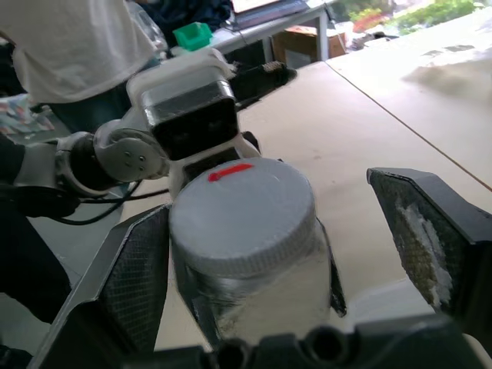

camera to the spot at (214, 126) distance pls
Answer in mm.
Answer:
146
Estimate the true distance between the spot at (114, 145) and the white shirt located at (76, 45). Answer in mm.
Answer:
887
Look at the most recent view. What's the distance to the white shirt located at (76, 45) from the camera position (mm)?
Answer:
921
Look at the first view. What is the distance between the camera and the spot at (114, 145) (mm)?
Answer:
243
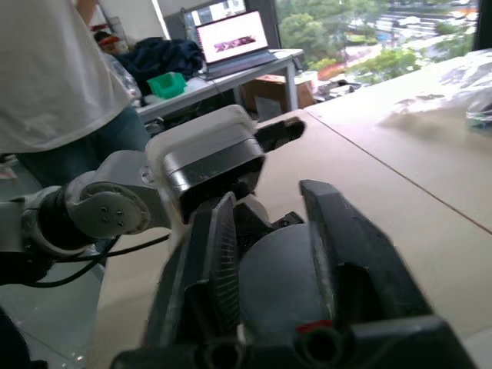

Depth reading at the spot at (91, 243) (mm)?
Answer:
271
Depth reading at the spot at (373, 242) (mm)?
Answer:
66
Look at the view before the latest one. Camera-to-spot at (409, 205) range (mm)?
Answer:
76
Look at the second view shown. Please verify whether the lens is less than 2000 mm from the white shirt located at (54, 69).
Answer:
Yes
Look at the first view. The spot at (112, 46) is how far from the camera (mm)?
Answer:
966
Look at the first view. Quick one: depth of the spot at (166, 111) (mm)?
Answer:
129
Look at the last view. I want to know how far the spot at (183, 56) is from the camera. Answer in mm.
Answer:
1450
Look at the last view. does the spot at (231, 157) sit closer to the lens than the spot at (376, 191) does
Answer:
Yes
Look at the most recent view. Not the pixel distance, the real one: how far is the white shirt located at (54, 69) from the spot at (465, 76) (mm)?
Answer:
1029
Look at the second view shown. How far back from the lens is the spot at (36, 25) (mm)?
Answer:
852
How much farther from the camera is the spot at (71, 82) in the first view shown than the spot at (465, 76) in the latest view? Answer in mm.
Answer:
457
